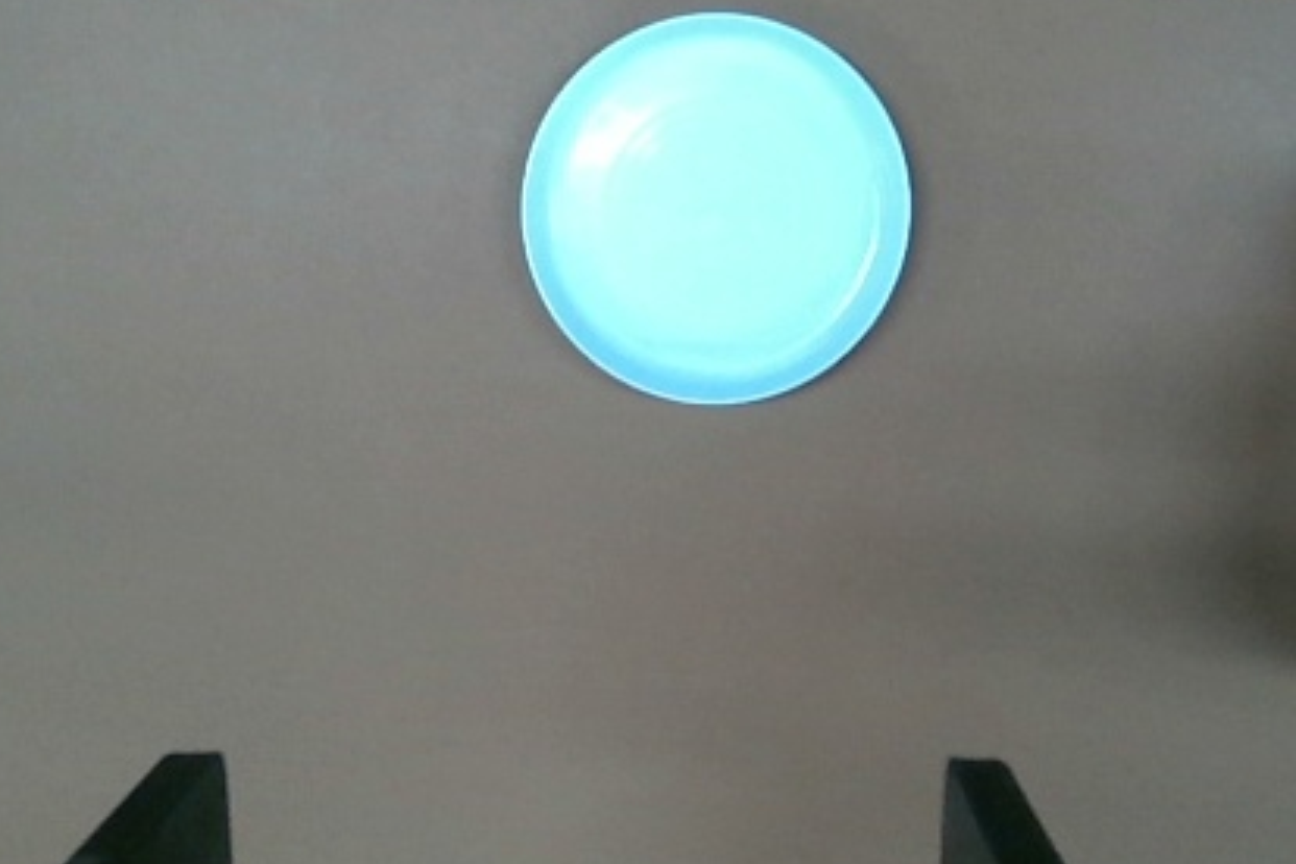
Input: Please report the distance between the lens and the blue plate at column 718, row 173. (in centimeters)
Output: Estimated at 58.8cm.
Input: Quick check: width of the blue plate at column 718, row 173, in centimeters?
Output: 18.5cm or so.
